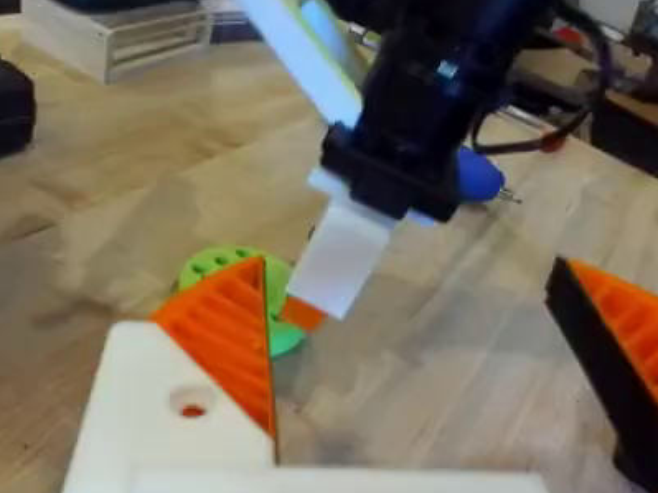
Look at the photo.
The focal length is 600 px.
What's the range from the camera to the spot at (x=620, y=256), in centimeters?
64.9 cm
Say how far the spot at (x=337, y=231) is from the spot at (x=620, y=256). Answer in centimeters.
46.4 cm
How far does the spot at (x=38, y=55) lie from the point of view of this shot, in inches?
22.9 in
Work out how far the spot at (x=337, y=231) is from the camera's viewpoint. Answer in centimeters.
29.0 cm
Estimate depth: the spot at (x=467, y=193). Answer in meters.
0.613 m
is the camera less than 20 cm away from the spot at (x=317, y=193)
no
